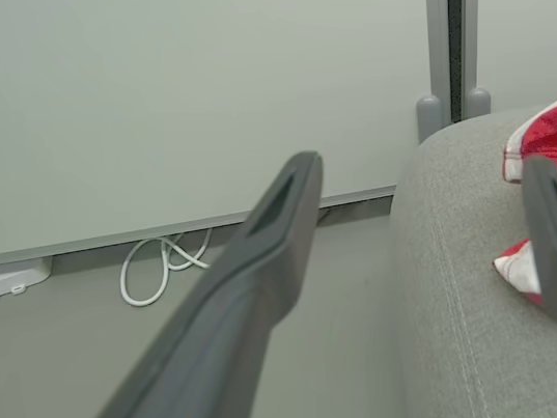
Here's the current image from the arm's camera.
Which is nearest the camera out of point <187, 165> and point <455, 235>?
A. point <187, 165>
B. point <455, 235>
Answer: B
How far from point <455, 235> is point <259, 266>?
A. 14 centimetres
B. 7 centimetres
C. 3 centimetres
D. 31 centimetres
Answer: D
Between point <466, 71> and point <40, 300>, which is further from where the shot was taken?
A. point <40, 300>
B. point <466, 71>
Answer: A
how far away is point <259, 266> from the camera in this shot
A. 8 centimetres
B. 12 centimetres
C. 18 centimetres
Answer: A
depth check: point <513, 22> vs point <495, 295>, which is farther
A. point <495, 295>
B. point <513, 22>
Answer: B
